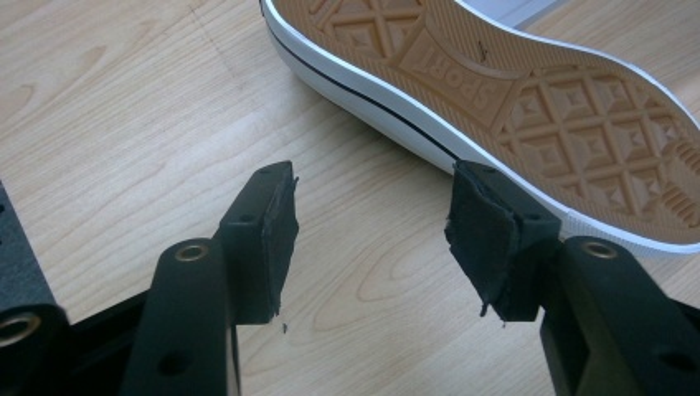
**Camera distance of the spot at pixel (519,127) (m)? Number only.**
0.149

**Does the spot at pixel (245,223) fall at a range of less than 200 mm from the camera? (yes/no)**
Yes.

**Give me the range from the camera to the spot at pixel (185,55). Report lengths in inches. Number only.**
9.2

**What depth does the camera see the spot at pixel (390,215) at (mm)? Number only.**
210

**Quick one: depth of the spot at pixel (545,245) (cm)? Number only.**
7.9

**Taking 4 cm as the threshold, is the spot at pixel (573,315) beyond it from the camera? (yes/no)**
Yes.

